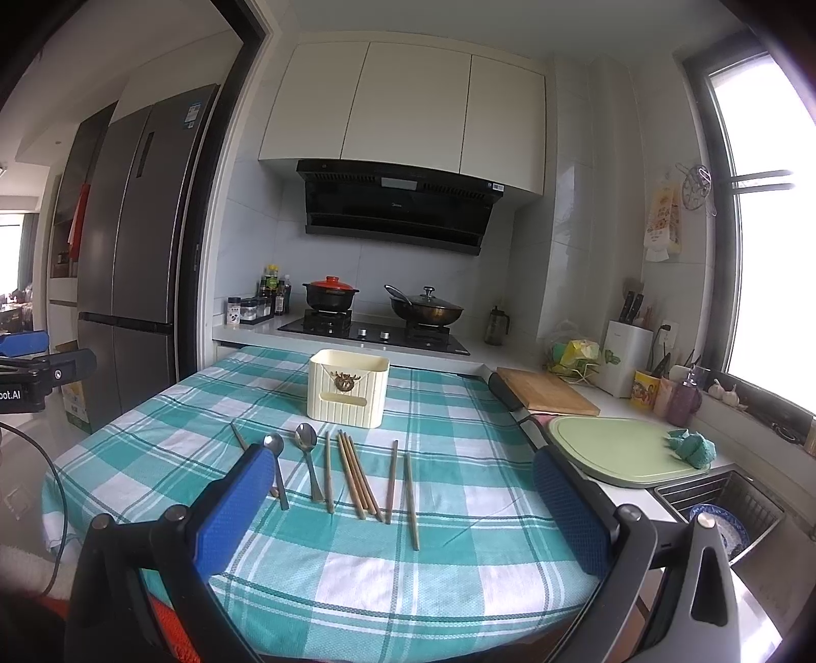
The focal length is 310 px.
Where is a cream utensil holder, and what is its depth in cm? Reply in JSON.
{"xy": [347, 383], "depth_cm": 60.8}
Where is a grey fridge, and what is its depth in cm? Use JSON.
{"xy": [137, 360], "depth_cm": 100.5}
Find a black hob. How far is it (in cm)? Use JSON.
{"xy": [332, 325], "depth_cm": 129.8}
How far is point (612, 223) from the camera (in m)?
0.923
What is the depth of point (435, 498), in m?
0.437
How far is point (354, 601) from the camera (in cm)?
24.0
